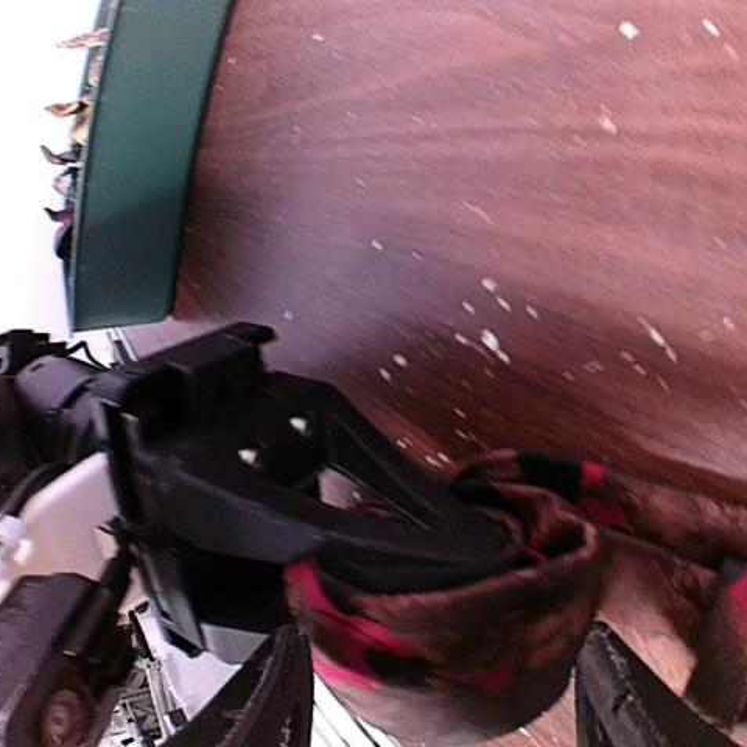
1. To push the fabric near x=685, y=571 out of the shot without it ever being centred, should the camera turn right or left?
Left.
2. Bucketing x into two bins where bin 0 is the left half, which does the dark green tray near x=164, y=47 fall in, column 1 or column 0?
Column 0.
